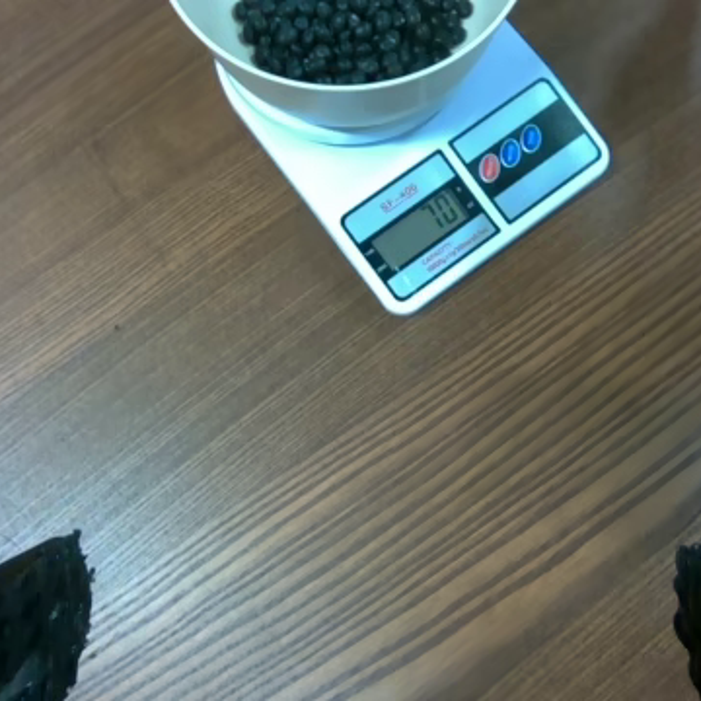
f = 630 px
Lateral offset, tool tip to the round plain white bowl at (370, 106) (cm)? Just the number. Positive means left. +1.2
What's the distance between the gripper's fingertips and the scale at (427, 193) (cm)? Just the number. 26.6
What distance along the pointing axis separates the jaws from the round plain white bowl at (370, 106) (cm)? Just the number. 22.2
